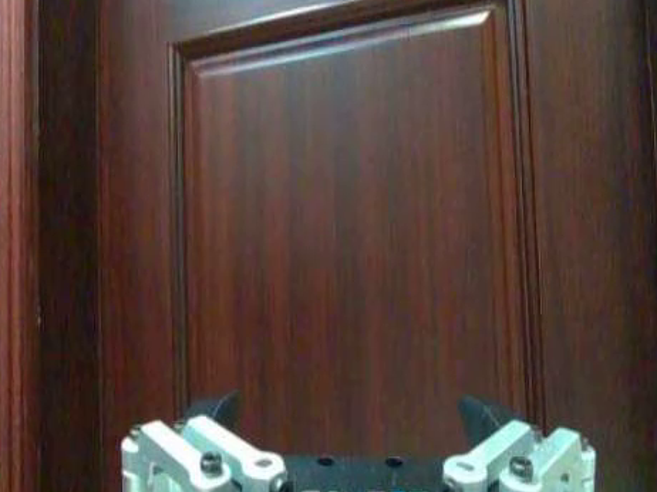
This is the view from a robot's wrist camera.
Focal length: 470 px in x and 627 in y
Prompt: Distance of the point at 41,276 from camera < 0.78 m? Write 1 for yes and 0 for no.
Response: 1

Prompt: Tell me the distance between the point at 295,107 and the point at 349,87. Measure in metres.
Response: 0.071 m

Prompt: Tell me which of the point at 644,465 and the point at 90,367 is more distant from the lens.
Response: the point at 90,367

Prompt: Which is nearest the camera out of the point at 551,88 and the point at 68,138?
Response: the point at 551,88

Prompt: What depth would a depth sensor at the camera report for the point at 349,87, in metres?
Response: 0.565 m

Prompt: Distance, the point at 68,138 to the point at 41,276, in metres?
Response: 0.142 m

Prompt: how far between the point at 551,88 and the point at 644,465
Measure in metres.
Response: 0.305 m

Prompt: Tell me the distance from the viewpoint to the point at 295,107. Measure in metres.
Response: 0.583 m

